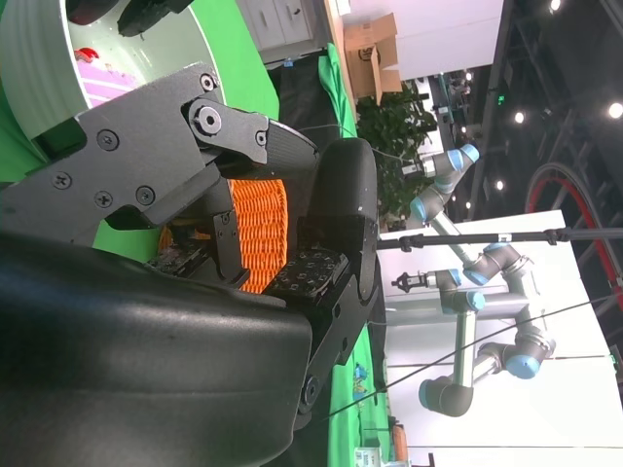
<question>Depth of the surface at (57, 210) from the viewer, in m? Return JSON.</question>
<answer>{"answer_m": 0.09}</answer>
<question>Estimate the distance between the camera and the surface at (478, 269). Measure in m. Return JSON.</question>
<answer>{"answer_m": 1.70}</answer>
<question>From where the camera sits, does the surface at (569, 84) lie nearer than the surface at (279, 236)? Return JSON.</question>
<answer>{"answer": false}</answer>
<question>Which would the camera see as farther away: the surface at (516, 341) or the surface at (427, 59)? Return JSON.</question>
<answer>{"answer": "surface at (427, 59)"}</answer>
